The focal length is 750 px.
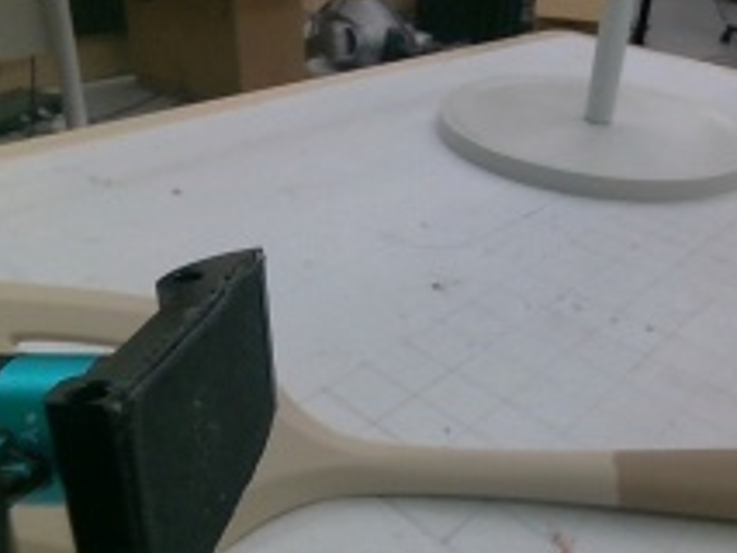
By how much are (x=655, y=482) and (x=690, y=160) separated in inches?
10.82

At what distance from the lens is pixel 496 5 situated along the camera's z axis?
156.9 centimetres

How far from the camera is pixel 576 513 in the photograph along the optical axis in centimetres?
21.0

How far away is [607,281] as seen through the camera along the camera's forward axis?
1.057 ft

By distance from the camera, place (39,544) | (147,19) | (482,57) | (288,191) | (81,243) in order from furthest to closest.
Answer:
(147,19)
(482,57)
(288,191)
(81,243)
(39,544)

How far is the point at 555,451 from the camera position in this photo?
0.232 meters

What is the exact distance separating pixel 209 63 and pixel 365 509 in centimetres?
230.5

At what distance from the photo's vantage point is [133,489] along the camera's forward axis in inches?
2.72

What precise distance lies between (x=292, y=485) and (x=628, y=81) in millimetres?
515

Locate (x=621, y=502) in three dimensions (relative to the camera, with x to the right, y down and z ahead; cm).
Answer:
(7.2, 6.4, 20.7)

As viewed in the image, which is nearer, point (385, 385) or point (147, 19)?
point (385, 385)

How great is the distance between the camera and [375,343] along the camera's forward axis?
28.2cm

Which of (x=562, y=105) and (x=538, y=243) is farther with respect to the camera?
(x=562, y=105)

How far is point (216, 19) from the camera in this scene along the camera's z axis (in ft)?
7.371

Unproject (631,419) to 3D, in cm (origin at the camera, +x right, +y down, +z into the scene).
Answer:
(8.8, 4.8, 24.3)

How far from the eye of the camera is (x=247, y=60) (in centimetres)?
228.9

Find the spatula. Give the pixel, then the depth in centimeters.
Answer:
[468, 471], 21.7 centimeters

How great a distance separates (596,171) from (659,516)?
0.236m
